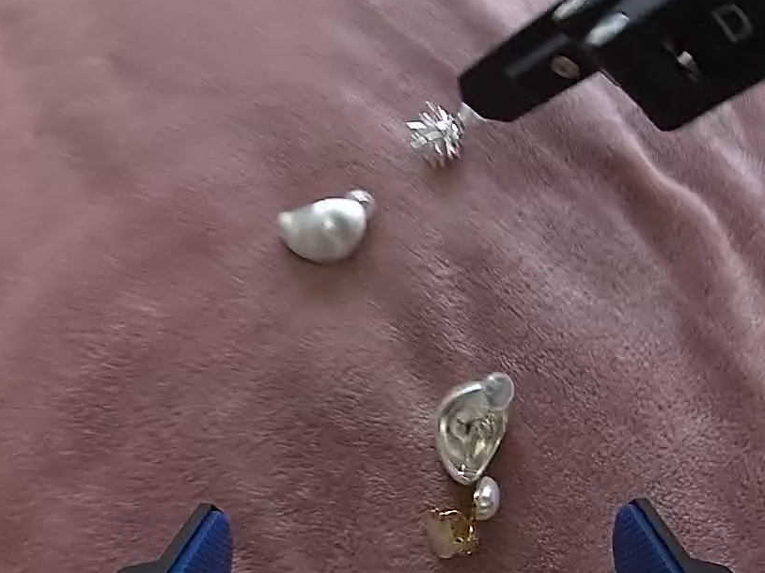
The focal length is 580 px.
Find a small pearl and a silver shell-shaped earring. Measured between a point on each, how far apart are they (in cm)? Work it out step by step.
Small pearl: at (487, 492), depth ≈ 13.9 cm
Silver shell-shaped earring: at (325, 229), depth ≈ 15.8 cm
Gap across the image ≈ 8.2 cm
Depth gap = 15.8 − 13.9 = 1.9 cm
Distance = √(gap across the image² + depth gap²) = √(8.2² + 1.9²) = 8.4 cm
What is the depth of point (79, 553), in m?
0.13
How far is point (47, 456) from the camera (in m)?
0.14
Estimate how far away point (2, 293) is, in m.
0.15
